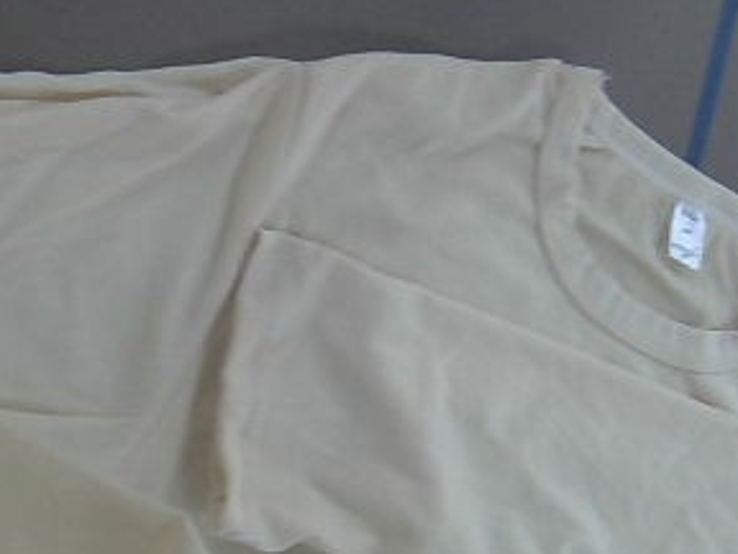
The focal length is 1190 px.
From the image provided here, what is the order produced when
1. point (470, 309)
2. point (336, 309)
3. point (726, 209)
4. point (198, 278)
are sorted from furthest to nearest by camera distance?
1. point (726, 209)
2. point (470, 309)
3. point (336, 309)
4. point (198, 278)

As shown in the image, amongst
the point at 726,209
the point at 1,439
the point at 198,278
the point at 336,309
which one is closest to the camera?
the point at 1,439

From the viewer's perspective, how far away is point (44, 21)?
1.142ft

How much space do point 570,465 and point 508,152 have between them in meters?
0.123

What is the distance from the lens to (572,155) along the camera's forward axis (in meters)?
0.473

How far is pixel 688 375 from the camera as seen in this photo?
512 mm

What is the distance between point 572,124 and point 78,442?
0.233m

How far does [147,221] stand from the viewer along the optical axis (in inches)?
14.34

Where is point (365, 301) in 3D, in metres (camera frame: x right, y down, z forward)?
(-0.001, 0.008, 0.412)

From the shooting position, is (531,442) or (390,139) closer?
(390,139)

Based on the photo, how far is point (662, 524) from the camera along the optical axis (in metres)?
0.498

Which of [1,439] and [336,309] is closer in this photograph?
[1,439]

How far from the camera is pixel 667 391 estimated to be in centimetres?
50.1

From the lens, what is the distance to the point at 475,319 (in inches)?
17.39

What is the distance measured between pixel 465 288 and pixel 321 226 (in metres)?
0.067

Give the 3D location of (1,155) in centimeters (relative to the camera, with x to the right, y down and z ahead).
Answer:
(-10.5, -3.5, 33.7)

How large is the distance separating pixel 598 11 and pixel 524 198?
0.280 ft

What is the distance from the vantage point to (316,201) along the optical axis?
403 millimetres

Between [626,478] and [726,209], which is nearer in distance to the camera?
[626,478]

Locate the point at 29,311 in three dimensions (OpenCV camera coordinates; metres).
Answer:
(-0.099, 0.010, 0.341)

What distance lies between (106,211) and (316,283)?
0.259 ft

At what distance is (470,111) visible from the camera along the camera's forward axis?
44.0 centimetres

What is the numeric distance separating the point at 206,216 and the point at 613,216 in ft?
0.611
